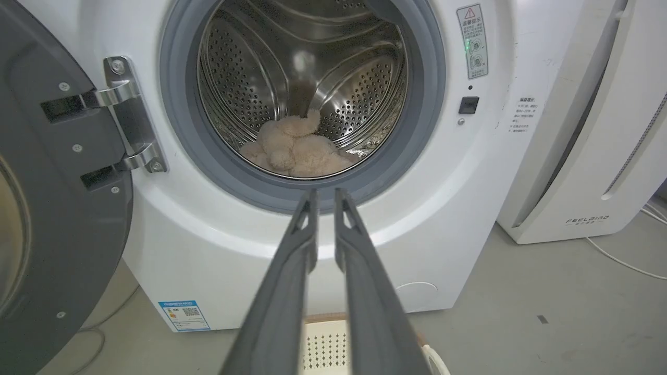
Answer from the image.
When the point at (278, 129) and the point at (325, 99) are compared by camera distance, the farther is the point at (325, 99).
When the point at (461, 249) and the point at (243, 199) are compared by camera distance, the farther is the point at (461, 249).
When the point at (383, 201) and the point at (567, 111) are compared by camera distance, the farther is the point at (567, 111).
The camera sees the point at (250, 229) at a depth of 411 mm.
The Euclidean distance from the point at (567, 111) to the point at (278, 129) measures 661 mm.
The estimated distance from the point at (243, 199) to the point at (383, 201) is 214 mm.
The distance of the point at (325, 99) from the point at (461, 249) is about 494 mm.
